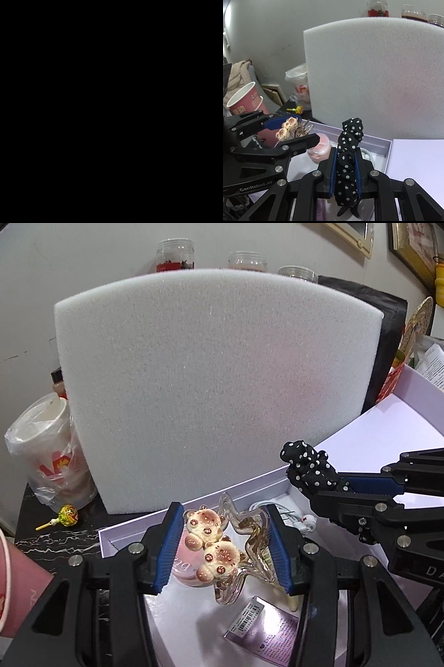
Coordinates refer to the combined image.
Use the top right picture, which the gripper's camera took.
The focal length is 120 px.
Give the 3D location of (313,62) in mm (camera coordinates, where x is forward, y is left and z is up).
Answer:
(239, 45, 106)

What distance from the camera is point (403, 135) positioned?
17.4cm

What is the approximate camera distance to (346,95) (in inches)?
8.72

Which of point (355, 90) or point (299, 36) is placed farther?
point (299, 36)

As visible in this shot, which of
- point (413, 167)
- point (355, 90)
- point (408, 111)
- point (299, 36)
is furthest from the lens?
point (299, 36)

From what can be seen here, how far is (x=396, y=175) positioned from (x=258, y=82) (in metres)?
1.389

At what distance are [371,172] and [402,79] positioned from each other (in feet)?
0.416

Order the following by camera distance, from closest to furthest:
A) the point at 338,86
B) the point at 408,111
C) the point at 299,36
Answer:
the point at 408,111
the point at 338,86
the point at 299,36

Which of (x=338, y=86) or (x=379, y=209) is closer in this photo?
(x=379, y=209)

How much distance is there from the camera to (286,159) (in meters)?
0.098

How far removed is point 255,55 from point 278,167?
1099mm

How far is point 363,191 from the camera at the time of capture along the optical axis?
5.9cm

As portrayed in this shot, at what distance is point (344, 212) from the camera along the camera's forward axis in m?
0.136

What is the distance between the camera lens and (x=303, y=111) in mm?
379

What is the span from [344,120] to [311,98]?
11.5 centimetres

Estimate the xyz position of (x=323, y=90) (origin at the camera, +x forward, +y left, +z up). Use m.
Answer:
(0.260, 0.022, 0.044)

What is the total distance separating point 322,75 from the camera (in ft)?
0.788

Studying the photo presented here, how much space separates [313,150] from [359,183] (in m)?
0.179

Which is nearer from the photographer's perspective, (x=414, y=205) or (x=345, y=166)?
(x=414, y=205)

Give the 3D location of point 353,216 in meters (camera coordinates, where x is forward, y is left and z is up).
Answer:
(0.135, -0.029, -0.182)

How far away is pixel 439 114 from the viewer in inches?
4.52

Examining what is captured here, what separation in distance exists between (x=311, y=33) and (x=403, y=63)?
0.184m

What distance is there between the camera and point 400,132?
175 mm
